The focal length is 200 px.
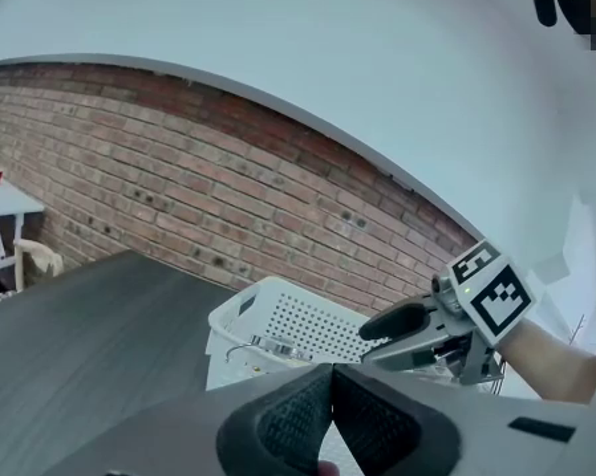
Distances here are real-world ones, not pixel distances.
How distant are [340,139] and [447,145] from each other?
440 mm

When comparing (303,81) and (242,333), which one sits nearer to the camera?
(242,333)

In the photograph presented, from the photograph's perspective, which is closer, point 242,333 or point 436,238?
point 242,333

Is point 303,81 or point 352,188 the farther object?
point 352,188

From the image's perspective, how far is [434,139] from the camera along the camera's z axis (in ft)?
2.092

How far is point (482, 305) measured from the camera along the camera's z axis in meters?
0.123

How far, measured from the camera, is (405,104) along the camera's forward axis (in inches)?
24.13

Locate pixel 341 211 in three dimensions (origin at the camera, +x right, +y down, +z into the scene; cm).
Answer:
(17.0, -10.7, 77.8)

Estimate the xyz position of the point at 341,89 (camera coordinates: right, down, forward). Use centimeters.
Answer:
(12.8, -50.2, 59.3)

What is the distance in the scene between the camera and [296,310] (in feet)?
1.392

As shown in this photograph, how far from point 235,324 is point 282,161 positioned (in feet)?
2.011

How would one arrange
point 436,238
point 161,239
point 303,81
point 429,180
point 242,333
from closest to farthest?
point 242,333
point 303,81
point 429,180
point 161,239
point 436,238

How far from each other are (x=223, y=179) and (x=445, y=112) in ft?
2.961

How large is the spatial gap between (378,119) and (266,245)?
0.607m

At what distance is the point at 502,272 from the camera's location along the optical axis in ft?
0.387

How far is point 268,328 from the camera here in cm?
43.2

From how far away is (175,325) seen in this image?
43.9cm

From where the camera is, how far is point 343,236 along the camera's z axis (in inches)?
31.11

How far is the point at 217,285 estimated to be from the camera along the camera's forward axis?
2.457 ft

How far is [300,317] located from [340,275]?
0.424 metres

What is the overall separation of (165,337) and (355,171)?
80.4cm

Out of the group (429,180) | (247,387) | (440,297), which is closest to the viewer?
(247,387)

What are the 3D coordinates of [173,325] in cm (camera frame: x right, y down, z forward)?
(-31.4, 20.4, 43.6)
